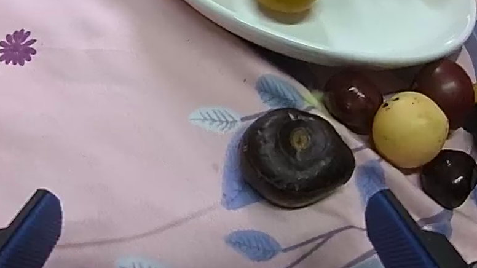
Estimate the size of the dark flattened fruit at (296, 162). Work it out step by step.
True span ≈ 4.5 cm
Edges: (259, 116), (324, 198)
Span in the image = √((324 - 259)² + (198 - 116)²) = 105 px
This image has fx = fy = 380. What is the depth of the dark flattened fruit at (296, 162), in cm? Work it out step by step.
Depth = focal length · true span / span in the image = 380 · 4.5 / 105 = 16.3 cm
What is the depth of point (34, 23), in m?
0.205
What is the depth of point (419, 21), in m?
0.237
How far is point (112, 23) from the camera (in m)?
0.211
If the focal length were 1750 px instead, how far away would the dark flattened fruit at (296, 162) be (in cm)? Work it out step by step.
Depth = focal length · true span / span in the image = 1750 · 4.5 / 105 = 75.0 cm
